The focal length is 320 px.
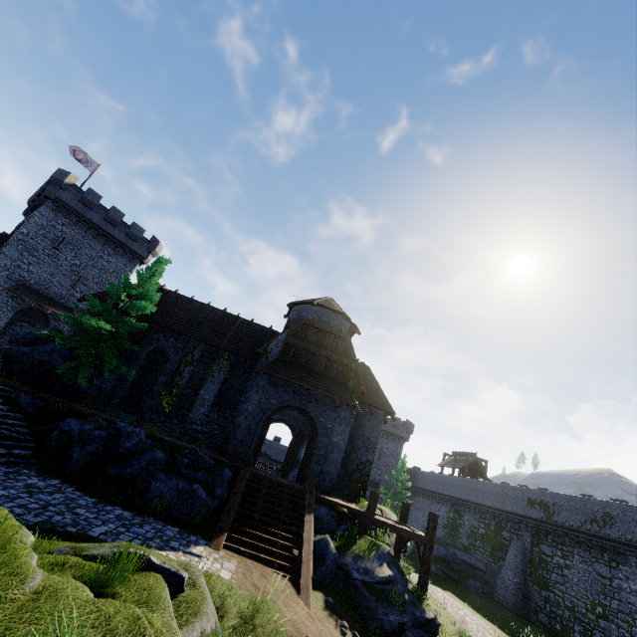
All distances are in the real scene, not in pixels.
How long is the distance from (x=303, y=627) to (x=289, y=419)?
20.8 meters

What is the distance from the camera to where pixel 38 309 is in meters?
30.3

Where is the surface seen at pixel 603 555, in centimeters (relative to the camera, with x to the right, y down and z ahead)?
(2136, 1778, 2386)

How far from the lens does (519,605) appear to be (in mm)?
27906

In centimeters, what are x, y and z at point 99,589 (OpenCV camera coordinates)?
(-356, 440, 517)

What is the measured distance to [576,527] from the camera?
85.1 feet

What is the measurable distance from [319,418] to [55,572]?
542 inches

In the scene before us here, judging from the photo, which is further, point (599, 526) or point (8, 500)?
point (599, 526)

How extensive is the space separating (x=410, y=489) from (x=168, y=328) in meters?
50.0

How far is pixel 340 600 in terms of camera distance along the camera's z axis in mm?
11070

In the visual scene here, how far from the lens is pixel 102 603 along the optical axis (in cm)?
410

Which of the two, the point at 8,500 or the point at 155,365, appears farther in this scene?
the point at 155,365

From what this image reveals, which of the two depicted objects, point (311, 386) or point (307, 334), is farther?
point (307, 334)

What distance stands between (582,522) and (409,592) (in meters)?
22.2

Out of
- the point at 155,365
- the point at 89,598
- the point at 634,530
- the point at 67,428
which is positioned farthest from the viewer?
the point at 634,530

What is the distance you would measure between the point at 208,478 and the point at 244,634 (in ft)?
19.8

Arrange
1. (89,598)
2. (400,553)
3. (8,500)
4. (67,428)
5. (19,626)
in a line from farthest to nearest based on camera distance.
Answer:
(400,553) → (67,428) → (8,500) → (89,598) → (19,626)

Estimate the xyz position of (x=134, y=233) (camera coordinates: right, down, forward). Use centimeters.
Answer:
(-2088, -968, 3622)

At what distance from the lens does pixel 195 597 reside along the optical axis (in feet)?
20.7

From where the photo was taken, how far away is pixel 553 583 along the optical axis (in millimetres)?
26516

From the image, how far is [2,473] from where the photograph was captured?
9578mm

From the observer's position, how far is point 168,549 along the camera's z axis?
8523mm

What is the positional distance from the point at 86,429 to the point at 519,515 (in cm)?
3786
